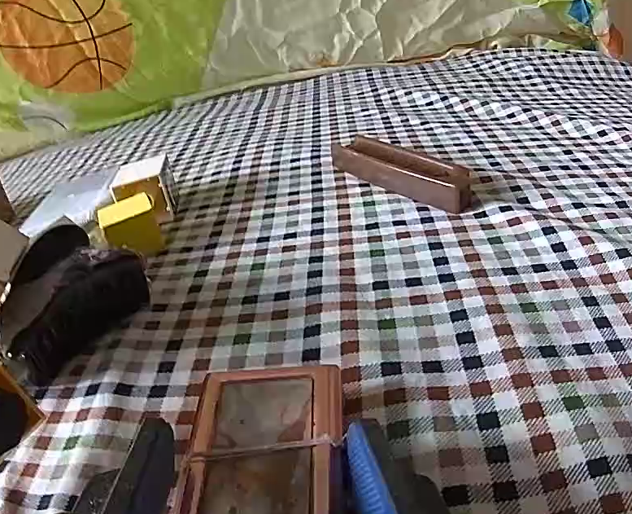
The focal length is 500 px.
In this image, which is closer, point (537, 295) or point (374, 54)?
point (537, 295)

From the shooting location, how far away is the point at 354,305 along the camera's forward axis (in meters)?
0.191

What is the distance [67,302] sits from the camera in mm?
182

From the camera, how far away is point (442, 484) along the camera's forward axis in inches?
4.62

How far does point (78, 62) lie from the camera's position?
1.540ft

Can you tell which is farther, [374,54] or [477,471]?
[374,54]

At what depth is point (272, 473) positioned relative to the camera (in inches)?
4.30

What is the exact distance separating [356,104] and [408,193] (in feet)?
0.626

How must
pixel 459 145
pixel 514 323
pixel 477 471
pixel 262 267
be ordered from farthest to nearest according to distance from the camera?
1. pixel 459 145
2. pixel 262 267
3. pixel 514 323
4. pixel 477 471

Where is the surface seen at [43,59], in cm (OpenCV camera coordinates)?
(-28.9, -22.5, 45.9)

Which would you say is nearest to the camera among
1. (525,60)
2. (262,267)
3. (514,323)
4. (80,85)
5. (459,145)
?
(514,323)

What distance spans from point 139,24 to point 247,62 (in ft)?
0.403

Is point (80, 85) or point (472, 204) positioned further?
point (80, 85)

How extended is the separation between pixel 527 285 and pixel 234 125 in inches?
12.52

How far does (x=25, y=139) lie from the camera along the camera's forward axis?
1.733 ft

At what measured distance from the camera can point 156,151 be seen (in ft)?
1.358

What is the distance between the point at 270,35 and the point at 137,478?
493 mm

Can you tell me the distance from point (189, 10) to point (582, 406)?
1.616 feet

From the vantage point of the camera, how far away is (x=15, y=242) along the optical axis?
17.6 centimetres

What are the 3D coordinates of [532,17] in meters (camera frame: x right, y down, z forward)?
(0.251, -0.274, 0.486)

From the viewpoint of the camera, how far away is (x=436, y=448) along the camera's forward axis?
0.128m

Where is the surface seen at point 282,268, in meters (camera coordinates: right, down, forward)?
(-0.015, 0.005, 0.222)

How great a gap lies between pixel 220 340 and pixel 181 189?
0.171m
